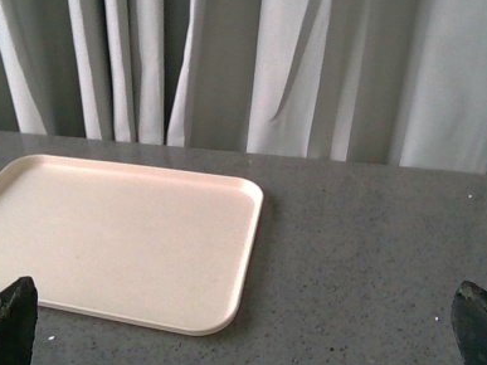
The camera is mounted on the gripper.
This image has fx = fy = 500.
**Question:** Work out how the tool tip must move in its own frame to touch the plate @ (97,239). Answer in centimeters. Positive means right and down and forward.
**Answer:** [-11.5, 22.8, 32.5]

